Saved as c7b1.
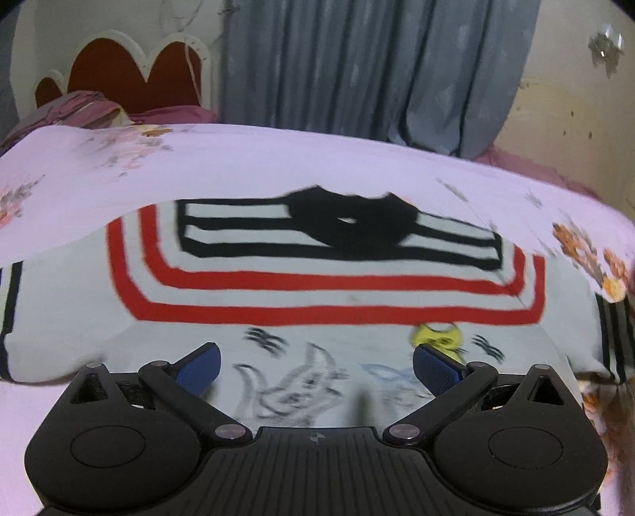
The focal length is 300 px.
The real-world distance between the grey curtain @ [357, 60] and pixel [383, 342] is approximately 1.422 metres.
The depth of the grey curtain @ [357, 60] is 1.139 metres.
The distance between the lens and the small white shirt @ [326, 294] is 0.247 metres.
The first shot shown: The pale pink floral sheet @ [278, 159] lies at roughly 0.401 metres from the camera.
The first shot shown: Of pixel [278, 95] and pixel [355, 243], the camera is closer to pixel [355, 243].
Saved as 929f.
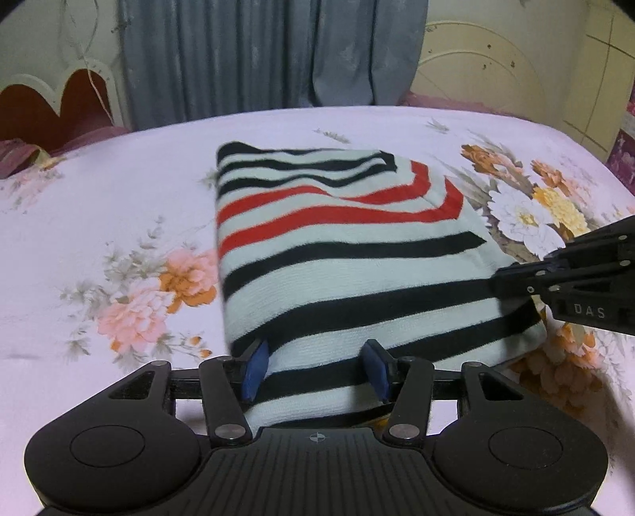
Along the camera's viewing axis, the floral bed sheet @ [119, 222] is 0.261 metres out.
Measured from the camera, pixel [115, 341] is 0.177 metres away.
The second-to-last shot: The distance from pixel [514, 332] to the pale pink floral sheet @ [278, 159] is 0.371 metres.
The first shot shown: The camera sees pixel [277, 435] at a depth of 0.060 metres.
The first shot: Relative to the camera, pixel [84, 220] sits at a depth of 0.264 metres.
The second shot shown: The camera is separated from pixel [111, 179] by 0.322 metres.
